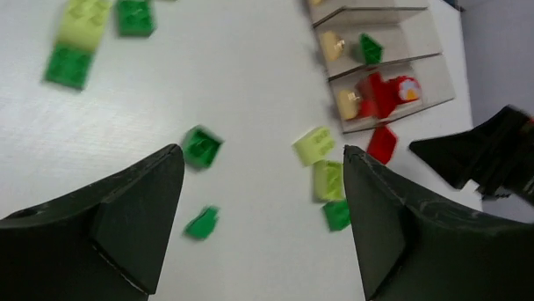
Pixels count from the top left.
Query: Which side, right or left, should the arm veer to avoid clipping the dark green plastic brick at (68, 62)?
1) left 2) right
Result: 2)
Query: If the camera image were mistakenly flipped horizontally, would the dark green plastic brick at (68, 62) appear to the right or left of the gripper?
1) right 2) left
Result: 1)
